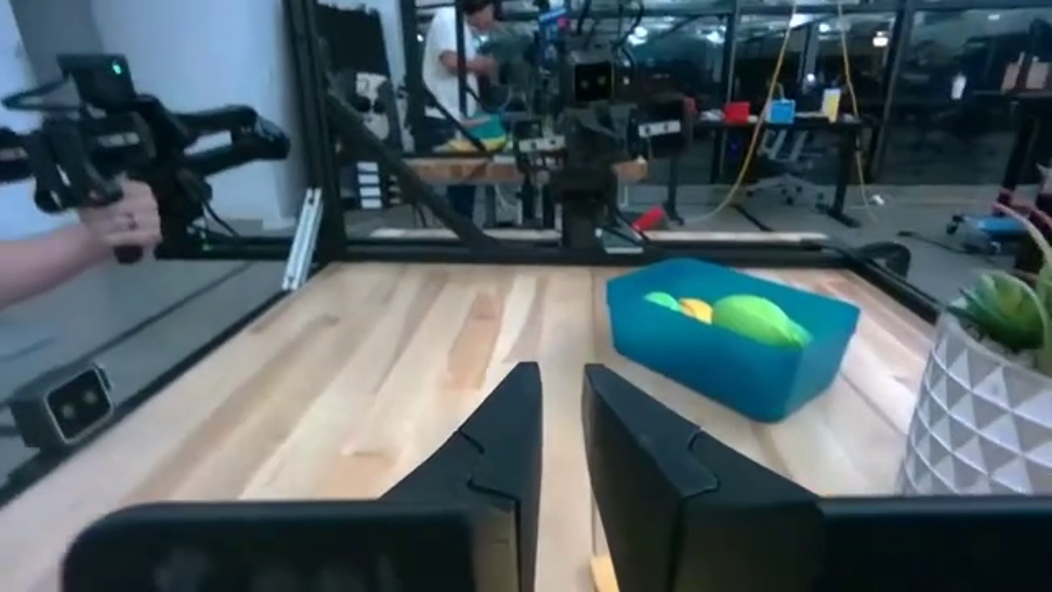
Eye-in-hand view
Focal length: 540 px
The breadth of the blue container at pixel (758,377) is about 0.192 meters.
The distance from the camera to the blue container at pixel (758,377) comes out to 0.392 meters.
